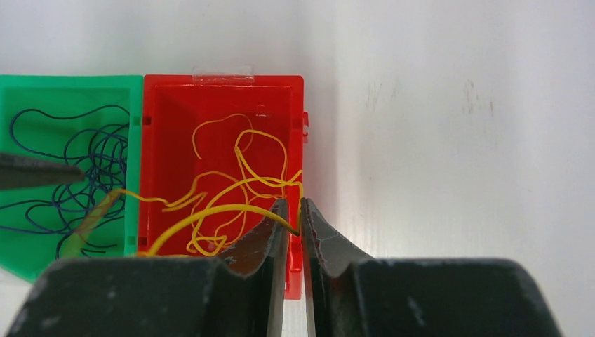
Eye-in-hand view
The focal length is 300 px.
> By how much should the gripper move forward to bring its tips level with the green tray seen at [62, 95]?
The forward distance from the fingertips along the gripper's pointing direction to the green tray seen at [62, 95] is 0.12 metres.
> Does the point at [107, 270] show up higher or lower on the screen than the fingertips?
In the photo, the point at [107, 270] appears lower than the fingertips.
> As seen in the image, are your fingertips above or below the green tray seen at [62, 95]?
The fingertips appear below the green tray seen at [62, 95] in the image.
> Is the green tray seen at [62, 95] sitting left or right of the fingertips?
With the gripper as reference, the green tray seen at [62, 95] sits to the left.
